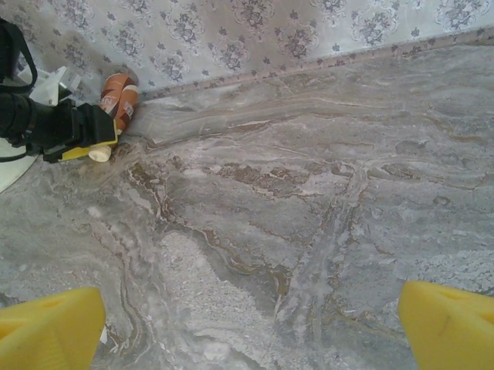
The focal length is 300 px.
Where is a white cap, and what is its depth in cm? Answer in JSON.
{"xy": [98, 153], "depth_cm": 47.4}
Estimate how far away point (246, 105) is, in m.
0.48
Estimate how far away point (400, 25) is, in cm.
44.6
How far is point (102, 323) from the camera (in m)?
0.10
